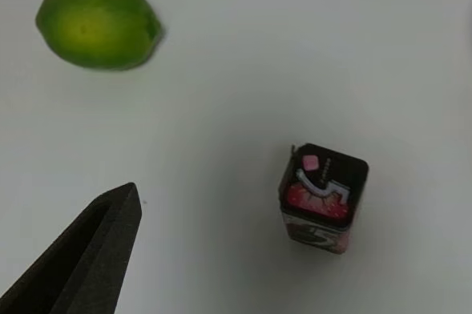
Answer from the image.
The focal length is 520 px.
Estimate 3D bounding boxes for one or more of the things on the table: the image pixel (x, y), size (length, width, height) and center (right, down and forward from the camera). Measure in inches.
1. small black box: [320, 190]; [1.8, 1.7, 3.3]; [2.1, 1.3, 12.6] in

